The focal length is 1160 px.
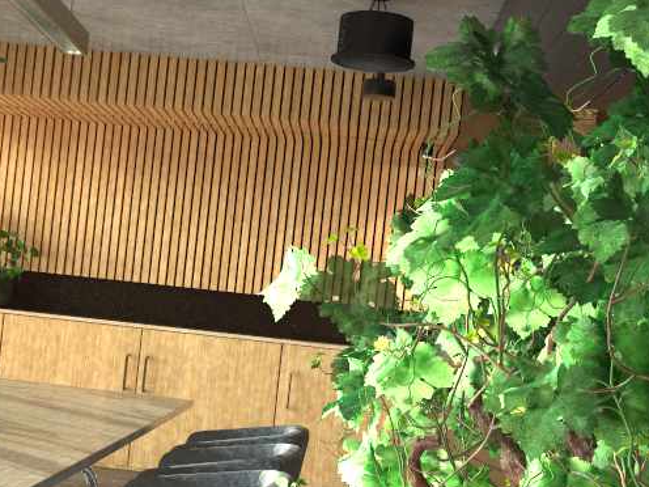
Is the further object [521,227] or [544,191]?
[521,227]

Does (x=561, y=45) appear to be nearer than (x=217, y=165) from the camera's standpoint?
Yes

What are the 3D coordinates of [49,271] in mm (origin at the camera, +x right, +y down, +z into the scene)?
(-2550, 257, 10577)

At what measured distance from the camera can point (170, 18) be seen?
8.31m

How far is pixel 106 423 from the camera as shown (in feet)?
16.1

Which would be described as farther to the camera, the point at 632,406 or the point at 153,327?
the point at 153,327

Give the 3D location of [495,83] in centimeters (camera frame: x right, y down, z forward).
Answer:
(16, -15, 112)

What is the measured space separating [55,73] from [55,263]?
1.93 metres

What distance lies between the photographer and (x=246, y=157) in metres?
10.6

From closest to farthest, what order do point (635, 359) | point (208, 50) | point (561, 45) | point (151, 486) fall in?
1. point (635, 359)
2. point (151, 486)
3. point (561, 45)
4. point (208, 50)

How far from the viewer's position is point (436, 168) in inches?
419

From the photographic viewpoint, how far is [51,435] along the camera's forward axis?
427 centimetres

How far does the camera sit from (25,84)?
31.3ft

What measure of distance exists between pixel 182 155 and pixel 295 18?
2925mm

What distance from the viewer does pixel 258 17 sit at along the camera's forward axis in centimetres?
807

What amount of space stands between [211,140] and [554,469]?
9.38m

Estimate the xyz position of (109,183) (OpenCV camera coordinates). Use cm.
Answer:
(-199, -55, 1063)

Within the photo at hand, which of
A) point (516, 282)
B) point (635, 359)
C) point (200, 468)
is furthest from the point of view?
point (200, 468)

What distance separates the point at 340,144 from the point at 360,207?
0.59 metres

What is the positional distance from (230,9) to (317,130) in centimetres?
215

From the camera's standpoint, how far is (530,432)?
1.05m

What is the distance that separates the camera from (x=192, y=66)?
9.54 metres

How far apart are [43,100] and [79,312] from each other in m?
2.14
